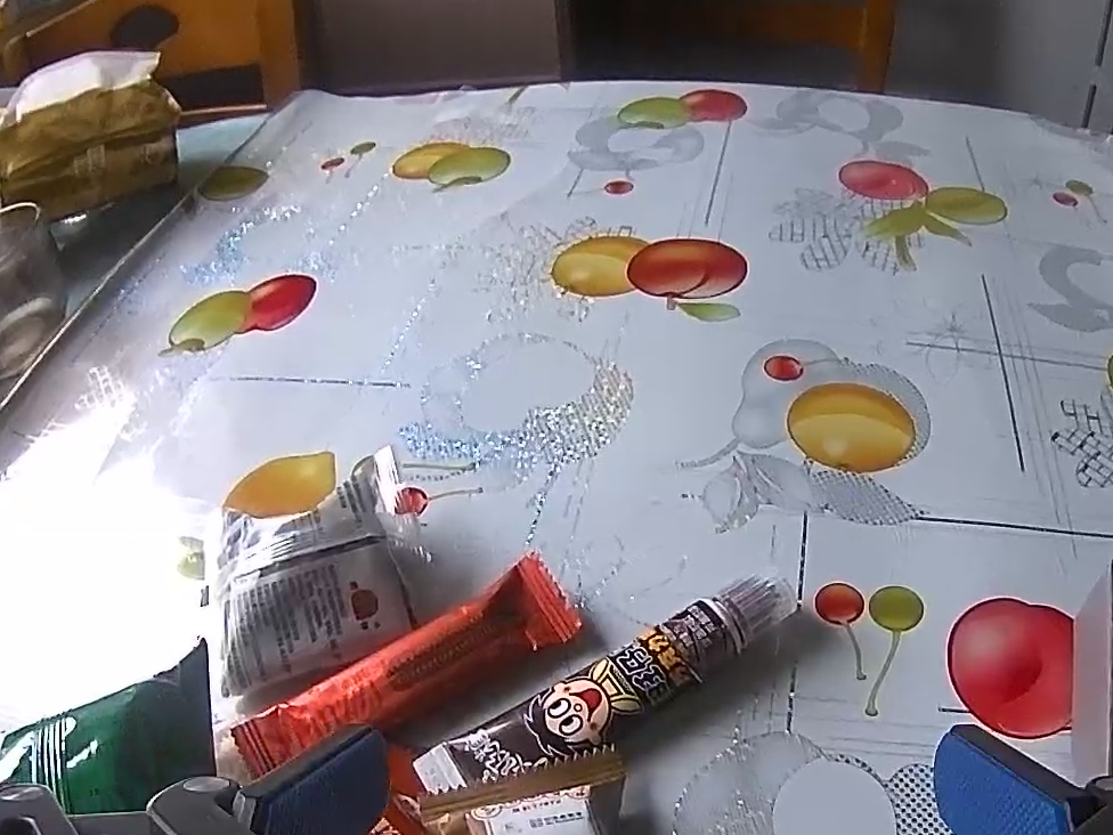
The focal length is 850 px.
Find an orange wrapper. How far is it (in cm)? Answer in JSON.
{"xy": [433, 664], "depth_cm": 26.4}
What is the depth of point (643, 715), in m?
0.257
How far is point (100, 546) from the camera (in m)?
0.318
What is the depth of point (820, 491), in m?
0.325
